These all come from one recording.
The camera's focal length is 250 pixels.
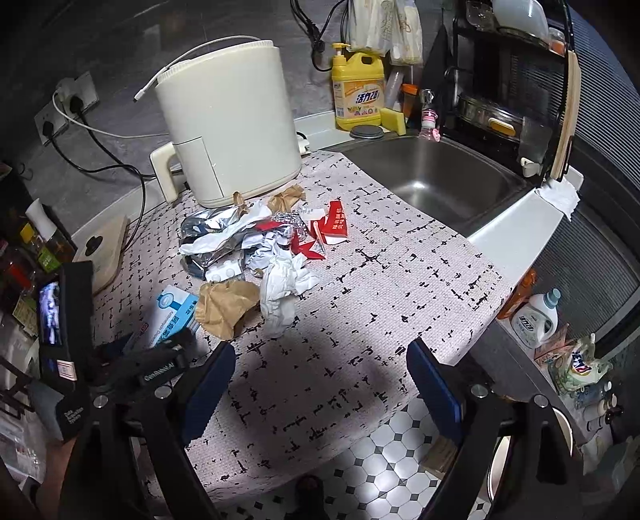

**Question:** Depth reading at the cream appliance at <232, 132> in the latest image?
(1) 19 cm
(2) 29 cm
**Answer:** (2)

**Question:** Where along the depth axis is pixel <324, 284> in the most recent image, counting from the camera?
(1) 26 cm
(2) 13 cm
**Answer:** (1)

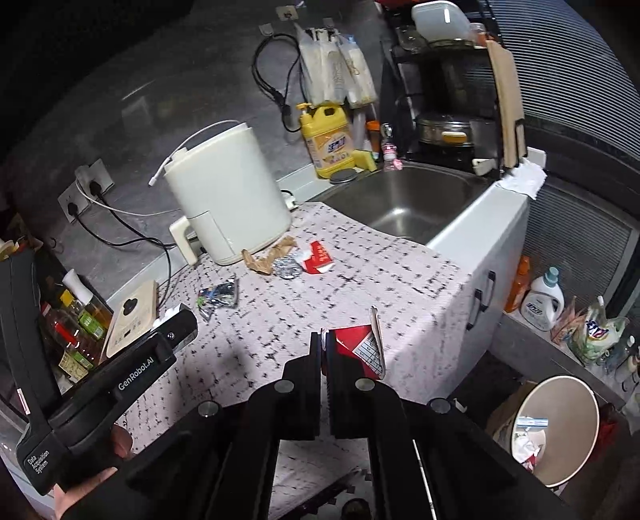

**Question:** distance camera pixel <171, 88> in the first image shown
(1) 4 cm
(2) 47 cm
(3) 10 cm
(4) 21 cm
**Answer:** (4)

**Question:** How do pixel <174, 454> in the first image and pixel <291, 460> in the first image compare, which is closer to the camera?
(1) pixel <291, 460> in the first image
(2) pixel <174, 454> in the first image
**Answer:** (2)

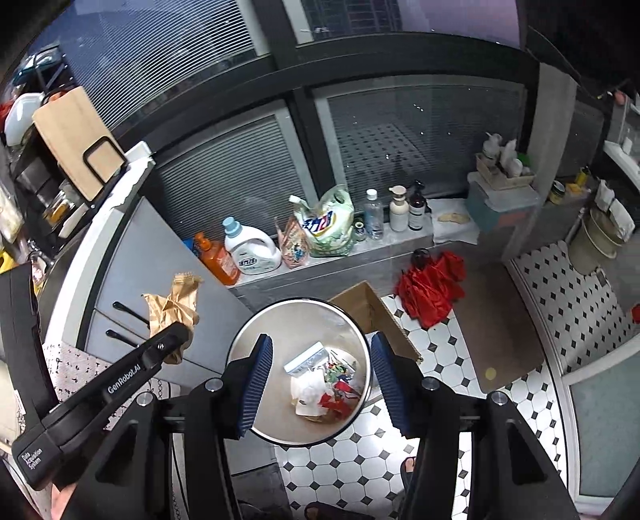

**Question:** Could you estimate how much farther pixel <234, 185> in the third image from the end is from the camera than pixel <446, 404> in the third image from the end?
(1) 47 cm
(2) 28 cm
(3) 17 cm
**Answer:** (2)

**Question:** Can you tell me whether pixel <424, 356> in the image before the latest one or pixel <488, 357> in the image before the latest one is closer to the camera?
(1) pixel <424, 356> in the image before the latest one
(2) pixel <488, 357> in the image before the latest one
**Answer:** (1)

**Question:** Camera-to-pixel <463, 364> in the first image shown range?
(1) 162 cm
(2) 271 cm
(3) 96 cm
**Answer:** (3)

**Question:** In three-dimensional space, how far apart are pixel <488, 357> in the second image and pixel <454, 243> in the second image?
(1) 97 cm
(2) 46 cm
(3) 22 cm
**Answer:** (1)

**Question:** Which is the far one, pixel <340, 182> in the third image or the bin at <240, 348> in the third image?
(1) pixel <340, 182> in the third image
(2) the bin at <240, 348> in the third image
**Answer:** (1)

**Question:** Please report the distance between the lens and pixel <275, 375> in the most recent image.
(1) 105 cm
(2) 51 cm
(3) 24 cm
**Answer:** (2)

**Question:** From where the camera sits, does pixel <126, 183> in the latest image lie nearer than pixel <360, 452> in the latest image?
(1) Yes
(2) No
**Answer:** (1)

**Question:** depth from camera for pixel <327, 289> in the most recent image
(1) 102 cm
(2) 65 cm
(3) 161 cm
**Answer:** (1)

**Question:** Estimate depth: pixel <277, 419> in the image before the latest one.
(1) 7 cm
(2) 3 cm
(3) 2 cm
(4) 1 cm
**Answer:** (1)

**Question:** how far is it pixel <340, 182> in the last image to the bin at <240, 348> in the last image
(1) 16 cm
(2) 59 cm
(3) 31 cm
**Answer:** (2)

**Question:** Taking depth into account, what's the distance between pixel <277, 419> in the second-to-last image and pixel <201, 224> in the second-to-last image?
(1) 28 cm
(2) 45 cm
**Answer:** (2)

